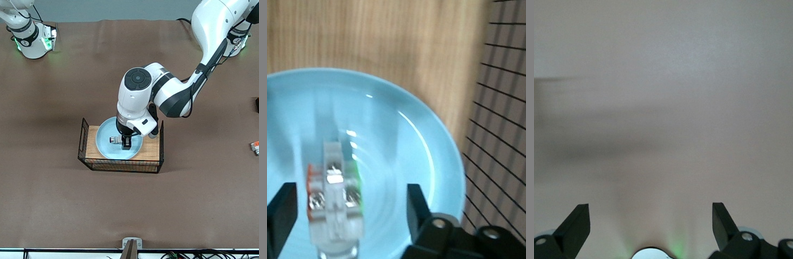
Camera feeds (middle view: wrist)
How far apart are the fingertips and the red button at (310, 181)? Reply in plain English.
The Euclidean distance from the gripper fingertips to the red button at (310, 181) is 0.030m.
